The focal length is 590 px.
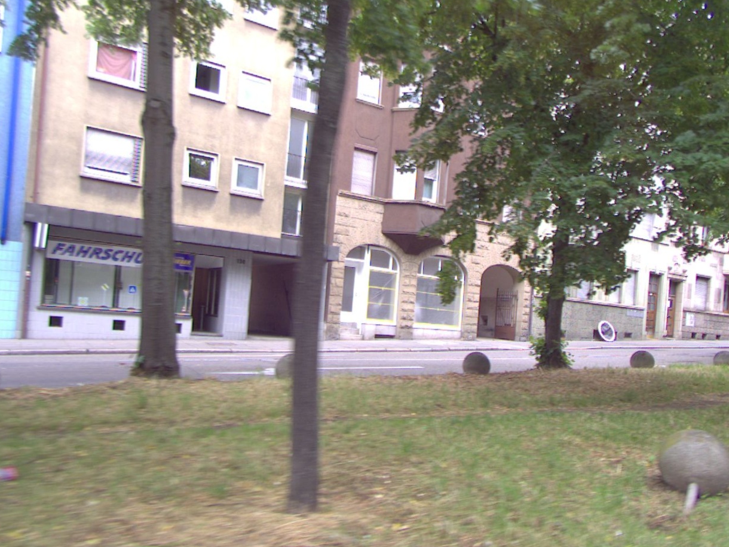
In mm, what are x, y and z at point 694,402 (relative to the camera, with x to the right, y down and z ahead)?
(4371, 1648, 7801)

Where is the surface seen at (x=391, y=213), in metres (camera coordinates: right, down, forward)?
(0.93, -2.05, 21.17)

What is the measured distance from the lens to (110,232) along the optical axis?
16533mm

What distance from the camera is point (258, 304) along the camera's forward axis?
2463cm

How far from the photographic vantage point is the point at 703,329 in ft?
106

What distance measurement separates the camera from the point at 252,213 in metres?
18.8

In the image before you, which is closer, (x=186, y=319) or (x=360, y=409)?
(x=360, y=409)

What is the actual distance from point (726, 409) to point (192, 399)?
6471mm

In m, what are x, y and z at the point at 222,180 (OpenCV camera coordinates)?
(-4.39, -2.73, 18.29)

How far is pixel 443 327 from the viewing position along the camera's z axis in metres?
23.0

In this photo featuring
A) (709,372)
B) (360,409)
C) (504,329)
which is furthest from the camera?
(504,329)

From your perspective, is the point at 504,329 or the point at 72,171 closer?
the point at 72,171

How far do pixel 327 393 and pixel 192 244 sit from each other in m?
12.3

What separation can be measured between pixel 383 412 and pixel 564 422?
6.12ft

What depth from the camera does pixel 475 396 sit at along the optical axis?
7.11 metres

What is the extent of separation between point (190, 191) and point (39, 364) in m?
8.89

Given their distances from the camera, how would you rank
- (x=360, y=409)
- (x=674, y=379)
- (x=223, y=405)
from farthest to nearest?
(x=674, y=379)
(x=360, y=409)
(x=223, y=405)

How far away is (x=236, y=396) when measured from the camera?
20.8 feet

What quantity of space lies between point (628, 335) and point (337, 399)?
85.4 feet

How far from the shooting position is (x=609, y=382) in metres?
9.24

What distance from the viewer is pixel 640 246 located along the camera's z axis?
29.4m

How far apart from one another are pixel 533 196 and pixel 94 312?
13262 mm

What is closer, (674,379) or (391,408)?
(391,408)
